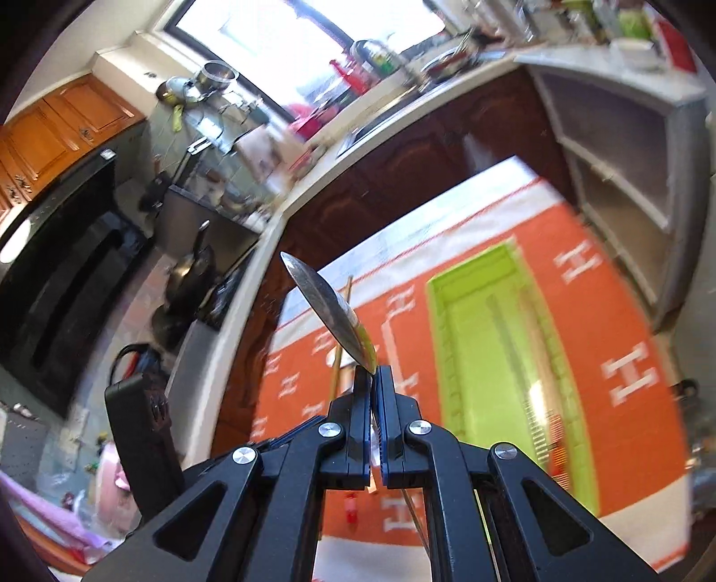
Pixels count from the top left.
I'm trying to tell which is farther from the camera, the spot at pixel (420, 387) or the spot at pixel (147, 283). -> The spot at pixel (147, 283)
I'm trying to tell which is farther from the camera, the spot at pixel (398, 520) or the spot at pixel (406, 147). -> The spot at pixel (406, 147)
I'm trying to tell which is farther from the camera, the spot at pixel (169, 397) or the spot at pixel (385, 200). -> The spot at pixel (385, 200)
